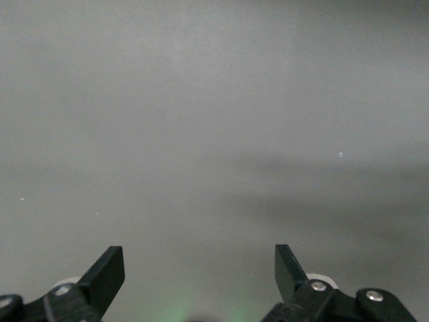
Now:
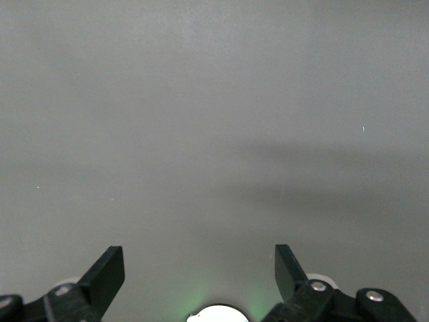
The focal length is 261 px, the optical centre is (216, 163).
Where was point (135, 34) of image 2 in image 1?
[128, 56]
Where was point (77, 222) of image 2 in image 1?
[60, 235]
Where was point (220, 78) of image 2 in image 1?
[207, 101]
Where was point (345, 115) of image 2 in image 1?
[324, 141]
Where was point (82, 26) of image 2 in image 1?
[77, 46]
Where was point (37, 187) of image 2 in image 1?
[22, 199]
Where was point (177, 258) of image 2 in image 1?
[160, 274]
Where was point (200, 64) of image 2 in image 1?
[188, 87]
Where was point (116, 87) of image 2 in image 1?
[107, 105]
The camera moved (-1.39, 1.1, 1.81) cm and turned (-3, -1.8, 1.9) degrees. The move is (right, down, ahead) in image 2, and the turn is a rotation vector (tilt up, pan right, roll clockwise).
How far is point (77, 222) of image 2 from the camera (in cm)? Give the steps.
Match in image 1: (60, 235)
Lens distortion: small
With the camera's turn undone = (60, 235) rotated by (3, 1.8, -1.9) degrees = (75, 224)
Shift in x = 75 - 77 = -2 px, too small to triangulate
Depth: about 63.1 cm
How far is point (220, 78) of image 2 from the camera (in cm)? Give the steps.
Match in image 1: (207, 101)
Lens distortion: small
With the camera's turn undone = (207, 101) rotated by (3, 1.8, -1.9) degrees = (213, 87)
Shift in y = 87 - 78 = 9 px, too small to triangulate
Depth: about 48.4 cm
